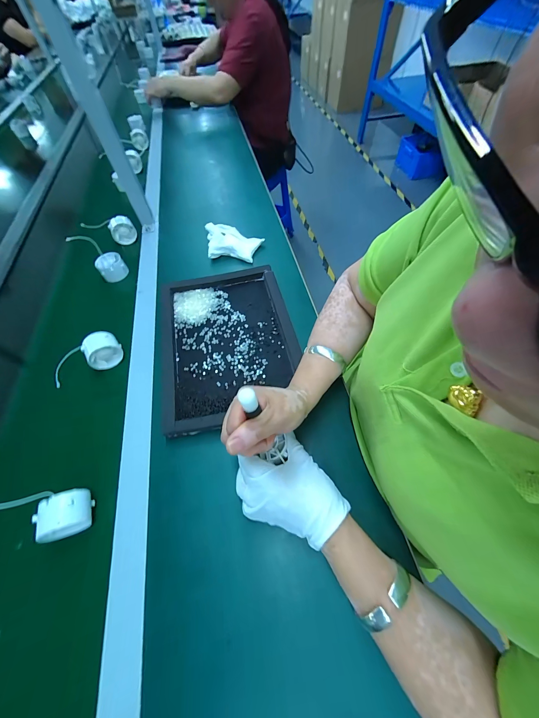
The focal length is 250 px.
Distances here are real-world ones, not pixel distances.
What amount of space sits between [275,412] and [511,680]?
0.246 m

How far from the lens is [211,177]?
0.774 meters

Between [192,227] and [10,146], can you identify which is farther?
[10,146]

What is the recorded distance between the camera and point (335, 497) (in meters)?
0.267

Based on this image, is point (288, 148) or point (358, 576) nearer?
point (358, 576)

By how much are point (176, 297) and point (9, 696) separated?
0.557 meters

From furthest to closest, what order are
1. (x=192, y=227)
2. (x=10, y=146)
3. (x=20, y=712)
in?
1. (x=10, y=146)
2. (x=192, y=227)
3. (x=20, y=712)

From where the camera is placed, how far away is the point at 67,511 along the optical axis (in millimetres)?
282

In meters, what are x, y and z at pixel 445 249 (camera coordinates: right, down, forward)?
(0.140, -0.088, 0.203)

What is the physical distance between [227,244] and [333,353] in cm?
37.2

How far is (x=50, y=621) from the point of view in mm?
355

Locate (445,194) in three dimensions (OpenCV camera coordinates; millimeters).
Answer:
(147, -137, 212)

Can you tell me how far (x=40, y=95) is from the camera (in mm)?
1501

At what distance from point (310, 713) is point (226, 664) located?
0.105 metres

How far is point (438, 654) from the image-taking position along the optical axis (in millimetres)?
203

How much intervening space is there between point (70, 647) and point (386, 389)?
52.2 centimetres

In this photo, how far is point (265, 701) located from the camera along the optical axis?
273 mm

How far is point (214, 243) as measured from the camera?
1.806 feet

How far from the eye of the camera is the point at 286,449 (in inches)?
12.35

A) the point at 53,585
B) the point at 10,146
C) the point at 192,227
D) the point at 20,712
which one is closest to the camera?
the point at 20,712

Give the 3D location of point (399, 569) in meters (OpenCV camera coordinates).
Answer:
(0.125, 0.203, 0.245)

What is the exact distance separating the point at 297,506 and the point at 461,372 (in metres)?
0.195

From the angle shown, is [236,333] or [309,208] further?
[309,208]
